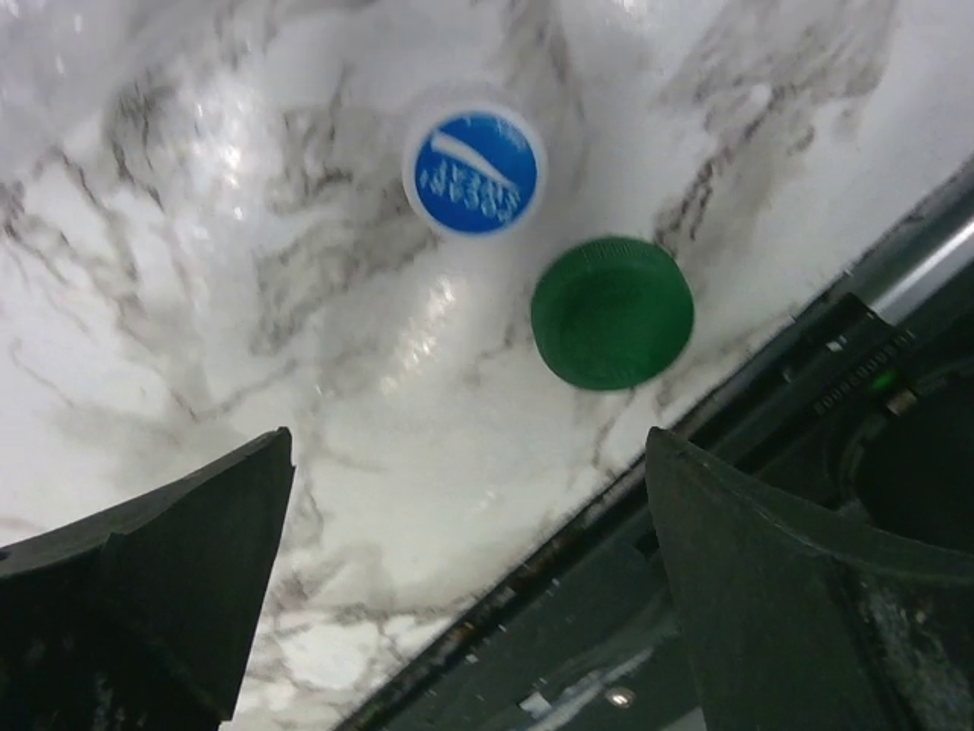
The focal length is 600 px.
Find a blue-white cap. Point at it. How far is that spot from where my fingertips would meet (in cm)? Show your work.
Where the fingertips would meet: at (468, 448), depth ≈ 14.9 cm
Blue-white cap: at (475, 160), depth ≈ 11.7 cm
Forward = object depth - fingertip depth = 11.7 - 14.9 = -3.2 cm
Right of the fingertips ≈ 0.3 cm
Down from the fingertips ≈ -6.1 cm
Total distance = √(forward² + right² + down²) = √((-3.2)² + 0.3² + (-6.1)²) = 6.9 cm
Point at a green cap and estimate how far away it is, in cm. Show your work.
Location: (614, 303)
Edge pixels: (539, 350), (683, 278)
Span in the image = √((683 - 539)² + (350 - 278)²) = 161 px
True span ≈ 3.9 cm
Distance = focal length · true span / span in the image = 600 · 3.9 / 161 = 14.5 cm
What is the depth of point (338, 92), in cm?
12.3
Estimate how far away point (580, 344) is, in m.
0.149
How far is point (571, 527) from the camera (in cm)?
21.1
